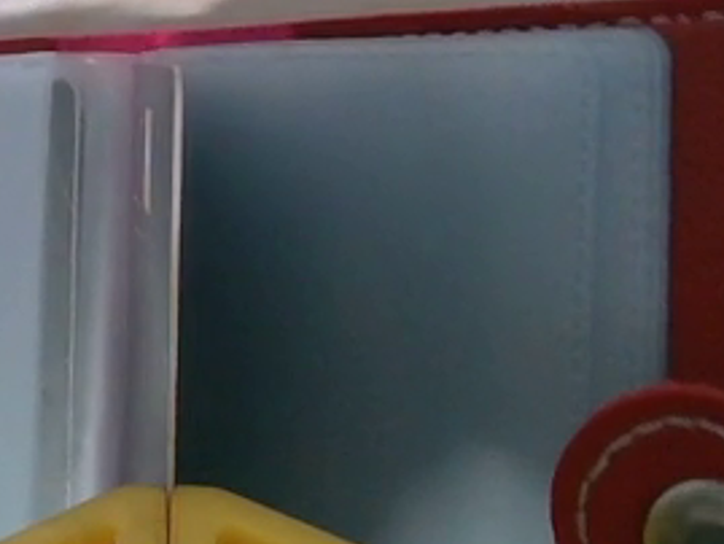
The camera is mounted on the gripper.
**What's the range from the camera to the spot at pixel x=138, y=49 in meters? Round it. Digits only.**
0.15

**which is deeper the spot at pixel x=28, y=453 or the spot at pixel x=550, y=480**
spot at pixel x=28, y=453

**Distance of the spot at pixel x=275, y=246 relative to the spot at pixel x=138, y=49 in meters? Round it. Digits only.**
0.04

